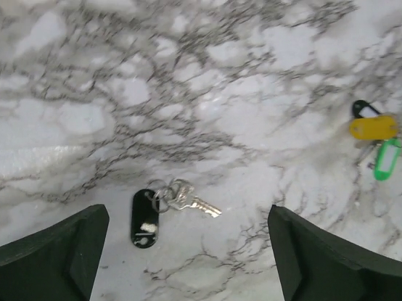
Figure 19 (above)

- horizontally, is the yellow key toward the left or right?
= right
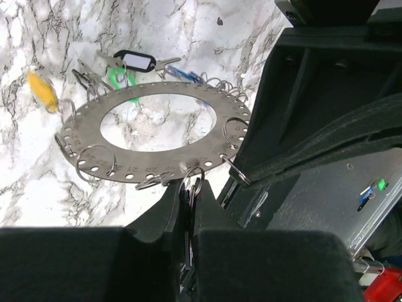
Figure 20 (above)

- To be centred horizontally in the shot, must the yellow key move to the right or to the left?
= right
